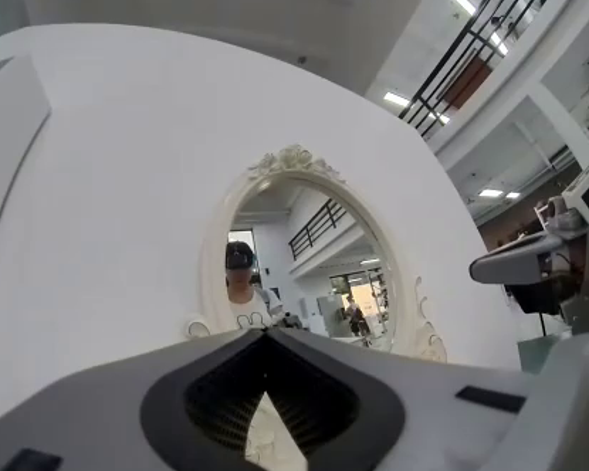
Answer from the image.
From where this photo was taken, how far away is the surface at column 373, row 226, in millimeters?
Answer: I'd estimate 652 millimeters.
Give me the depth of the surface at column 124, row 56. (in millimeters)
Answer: Somewhere near 669 millimeters.
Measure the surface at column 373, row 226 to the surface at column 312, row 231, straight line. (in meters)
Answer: ~0.194 meters
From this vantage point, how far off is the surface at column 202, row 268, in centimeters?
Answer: Somewhere near 40.6 centimeters.
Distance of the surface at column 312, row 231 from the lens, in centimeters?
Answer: The camera is 62.5 centimeters from the surface at column 312, row 231.
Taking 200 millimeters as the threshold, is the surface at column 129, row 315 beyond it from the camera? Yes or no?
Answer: yes
